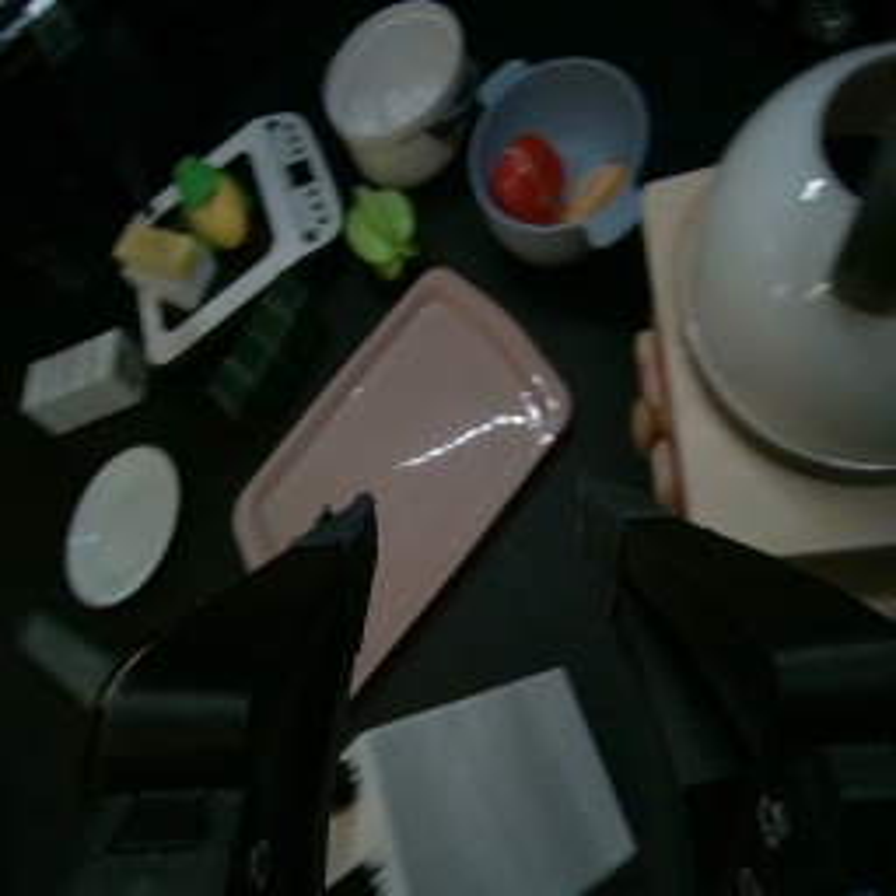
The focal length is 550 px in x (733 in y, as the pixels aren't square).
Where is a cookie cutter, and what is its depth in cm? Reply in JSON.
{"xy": [71, 379], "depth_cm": 48.5}
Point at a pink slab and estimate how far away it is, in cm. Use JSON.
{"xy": [407, 439], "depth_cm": 39.6}
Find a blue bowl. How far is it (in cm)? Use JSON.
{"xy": [561, 113], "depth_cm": 43.1}
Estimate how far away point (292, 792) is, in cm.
10.1
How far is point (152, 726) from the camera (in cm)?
7.0
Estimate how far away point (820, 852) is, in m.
0.06
